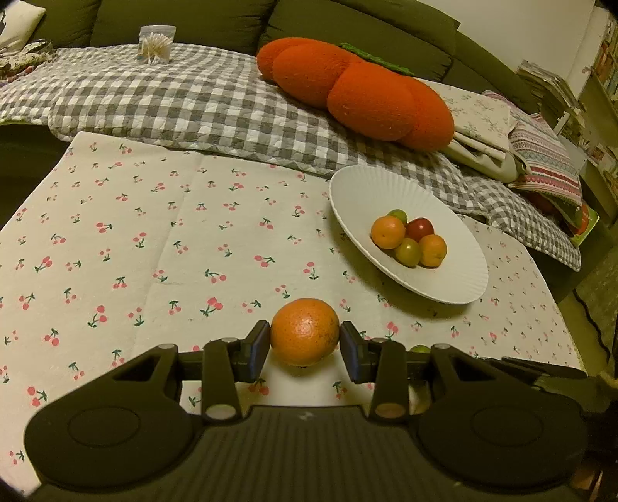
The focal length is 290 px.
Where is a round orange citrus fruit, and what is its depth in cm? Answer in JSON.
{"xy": [304, 332], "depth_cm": 14.1}
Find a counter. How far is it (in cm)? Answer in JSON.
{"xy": [155, 247], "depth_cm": 21.4}
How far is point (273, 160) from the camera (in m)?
0.339
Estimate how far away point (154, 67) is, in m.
0.341
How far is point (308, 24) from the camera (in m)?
0.624
